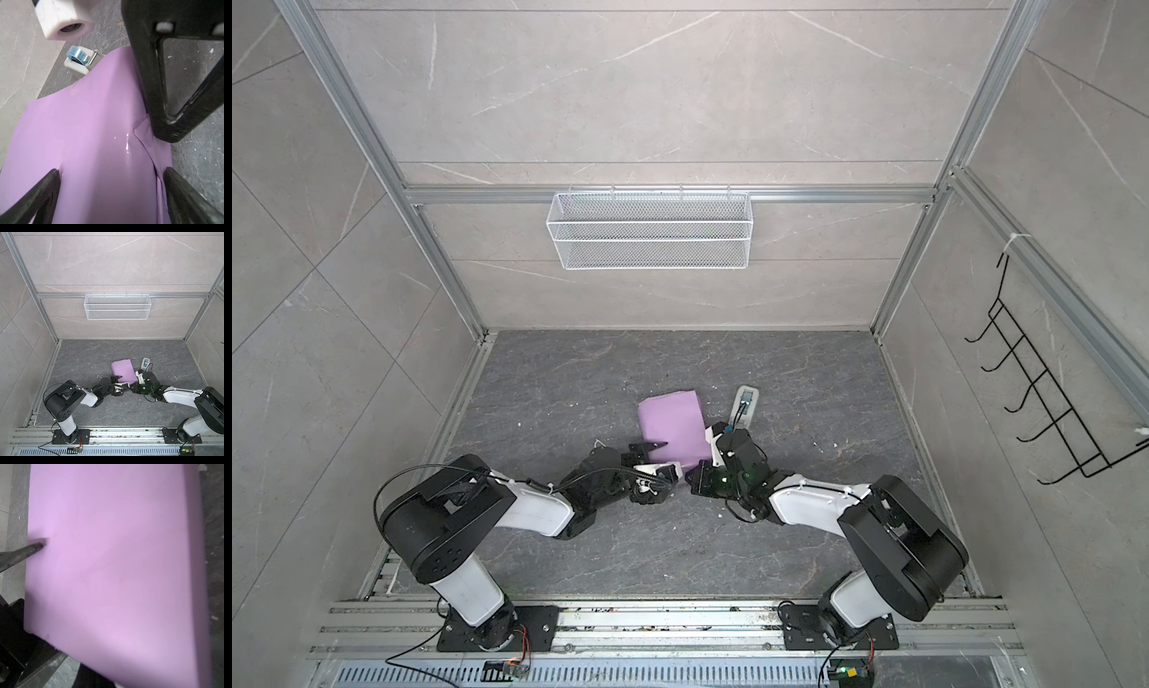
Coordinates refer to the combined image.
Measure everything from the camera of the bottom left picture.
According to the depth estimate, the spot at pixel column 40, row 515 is 0.087 m from the camera.
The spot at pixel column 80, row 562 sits 0.062 m from the camera.
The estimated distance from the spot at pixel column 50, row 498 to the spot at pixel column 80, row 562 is 0.054 m.
